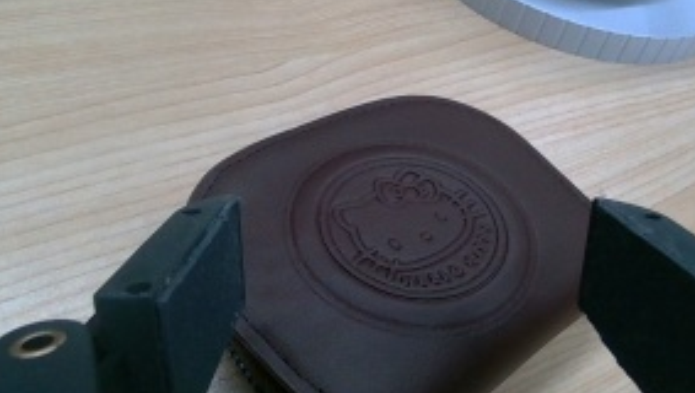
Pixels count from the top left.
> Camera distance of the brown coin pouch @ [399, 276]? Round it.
13 cm from the camera.
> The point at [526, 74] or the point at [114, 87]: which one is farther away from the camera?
The point at [526, 74] is more distant.
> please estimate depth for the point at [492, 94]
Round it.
23 cm or so.
